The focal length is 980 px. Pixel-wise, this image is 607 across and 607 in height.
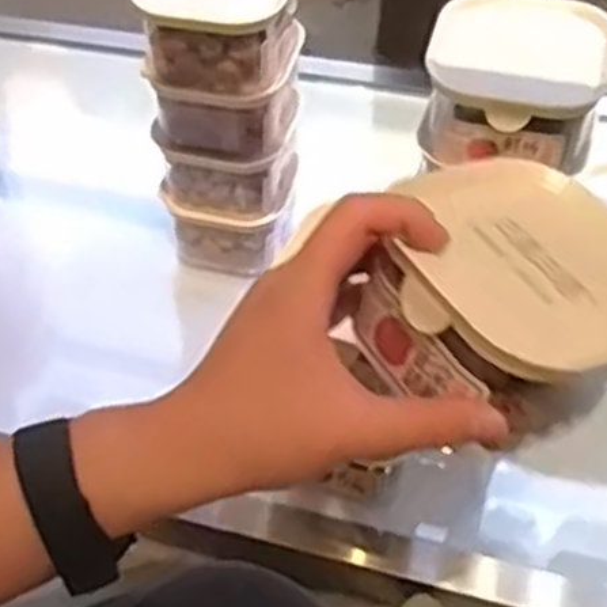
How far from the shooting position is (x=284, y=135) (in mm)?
790

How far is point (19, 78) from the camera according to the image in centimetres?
108.3

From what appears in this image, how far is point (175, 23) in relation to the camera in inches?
27.54

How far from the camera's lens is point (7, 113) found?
108.7cm

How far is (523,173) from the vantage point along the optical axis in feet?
1.458

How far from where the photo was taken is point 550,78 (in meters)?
0.624

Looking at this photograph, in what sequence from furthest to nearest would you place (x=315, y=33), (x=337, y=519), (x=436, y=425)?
(x=315, y=33) > (x=337, y=519) > (x=436, y=425)

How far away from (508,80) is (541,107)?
0.028 meters

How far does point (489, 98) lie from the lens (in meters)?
0.626

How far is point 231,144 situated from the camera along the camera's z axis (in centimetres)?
77.4

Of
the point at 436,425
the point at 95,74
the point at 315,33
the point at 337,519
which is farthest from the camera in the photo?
the point at 315,33

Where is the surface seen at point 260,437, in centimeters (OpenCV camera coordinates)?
(-1.8, 5.4, 39.4)

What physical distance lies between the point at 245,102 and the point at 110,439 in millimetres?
394

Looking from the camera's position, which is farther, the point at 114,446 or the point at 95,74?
the point at 95,74

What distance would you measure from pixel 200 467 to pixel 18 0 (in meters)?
1.234

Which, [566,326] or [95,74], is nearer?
[566,326]

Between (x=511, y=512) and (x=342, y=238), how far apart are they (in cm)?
92.4

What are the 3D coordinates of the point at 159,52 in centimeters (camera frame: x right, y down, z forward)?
(-10.6, -18.5, 71.7)

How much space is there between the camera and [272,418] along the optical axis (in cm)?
39.2

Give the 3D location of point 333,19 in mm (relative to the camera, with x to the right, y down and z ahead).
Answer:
(38, -381, 1333)

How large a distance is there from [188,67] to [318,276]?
0.386 meters

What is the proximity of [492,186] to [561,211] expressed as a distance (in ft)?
0.102

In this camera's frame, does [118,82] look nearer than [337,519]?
No
